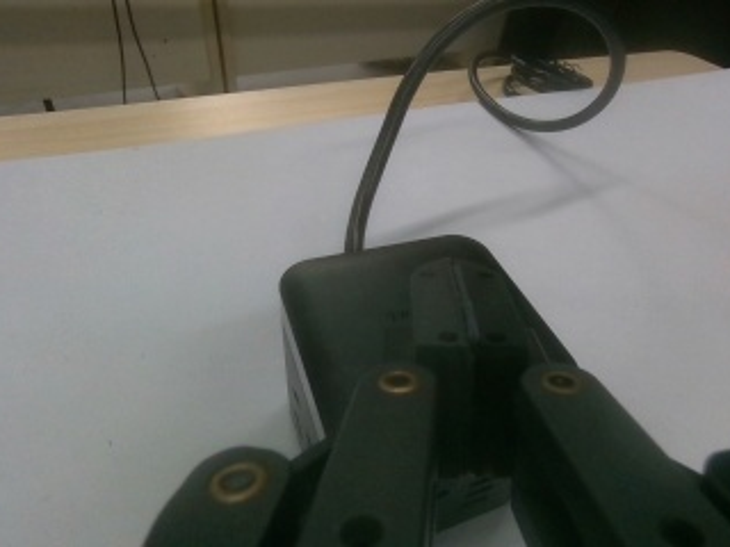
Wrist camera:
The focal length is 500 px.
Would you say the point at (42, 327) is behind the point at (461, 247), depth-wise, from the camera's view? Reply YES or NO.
YES
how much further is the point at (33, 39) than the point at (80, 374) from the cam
Depth difference is 93.5 centimetres.
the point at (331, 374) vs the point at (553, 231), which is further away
The farther one is the point at (553, 231).
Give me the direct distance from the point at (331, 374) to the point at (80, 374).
It comes to 11.9 centimetres.
